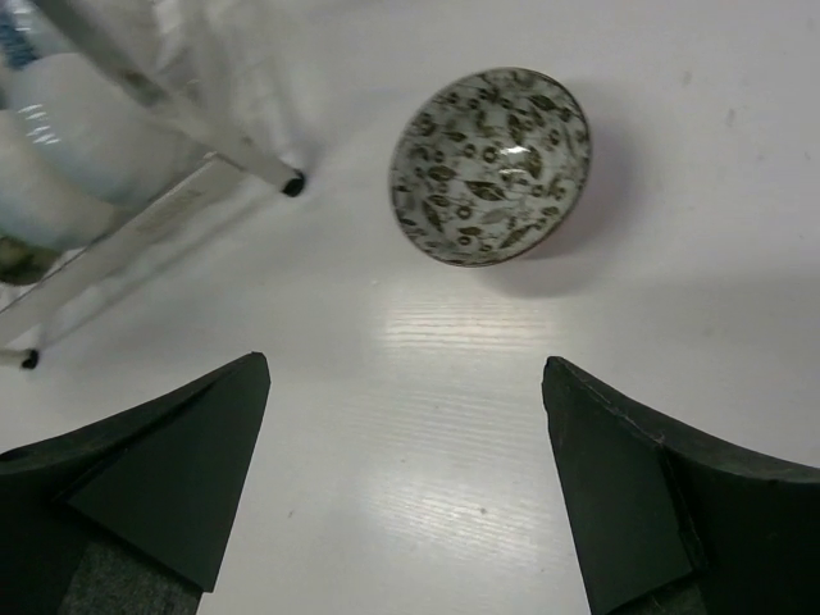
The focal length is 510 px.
- Along the approach vector, what's the offset from the TCP to the patterned bowl at pixel (491, 167)? Roughly is fine.
- 20 cm
- how much do we shift the wrist sideways to center the fingers on the white bowl at pixel (46, 212)
Roughly is fine.
- left 28 cm
- how far do the fingers have to go forward to get to the white bowl at pixel (46, 212)
Roughly is fine.
- 22 cm
- Which direction and how far sideways to align the fingertips with the patterned bowl at pixel (491, 167)? Roughly is fine.
- right 5 cm
